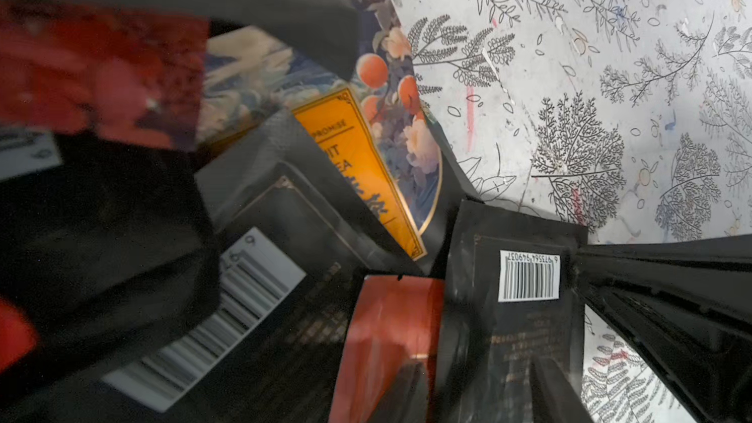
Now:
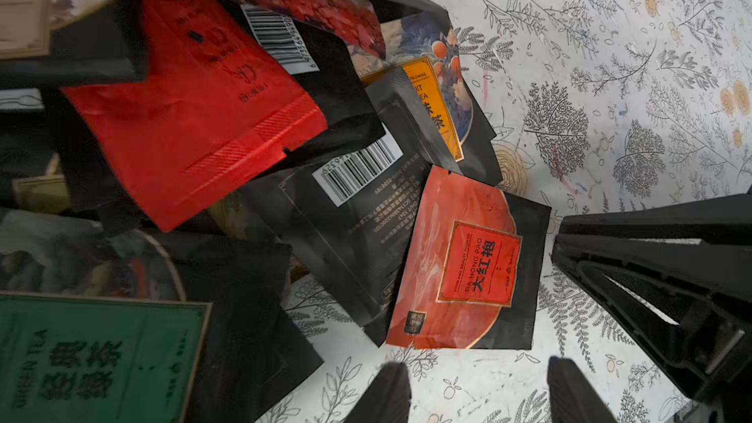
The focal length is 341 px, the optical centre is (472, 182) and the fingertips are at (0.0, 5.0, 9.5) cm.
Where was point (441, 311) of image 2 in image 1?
out of view
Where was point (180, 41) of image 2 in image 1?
out of view
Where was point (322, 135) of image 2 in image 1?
[77, 323]
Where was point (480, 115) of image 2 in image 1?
[454, 172]
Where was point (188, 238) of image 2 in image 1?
out of view
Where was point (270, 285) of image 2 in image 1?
out of view
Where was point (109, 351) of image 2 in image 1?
out of view
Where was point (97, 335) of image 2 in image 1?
out of view
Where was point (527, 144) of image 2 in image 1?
[536, 197]
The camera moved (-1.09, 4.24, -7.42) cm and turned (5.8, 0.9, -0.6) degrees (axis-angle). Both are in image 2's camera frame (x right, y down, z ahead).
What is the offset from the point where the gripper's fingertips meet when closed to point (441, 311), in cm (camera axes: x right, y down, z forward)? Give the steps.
Match in image 1: out of view, so can't triangulate
Depth ~ 16.2 cm
Right of the camera ~ -1.5 cm
Down from the camera ~ 5.8 cm
From the fingertips = (right, down, depth) - fingertips = (-1.5, 5.8, 16.2) - (0.0, 5.0, 9.5) = (-1.5, 0.8, 6.7) cm
If I closed now, would that point be between the fingertips? no
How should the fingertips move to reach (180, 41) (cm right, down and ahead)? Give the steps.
Match in image 1: out of view, so can't triangulate
Depth ~ 10.4 cm
Right of the camera ~ -8.9 cm
Down from the camera ~ -4.1 cm
From the fingertips = (right, down, depth) - fingertips = (-8.9, -4.1, 10.4) - (0.0, 5.0, 9.5) = (-8.9, -9.1, 0.9) cm
If I closed now, would that point be between the fingertips? no
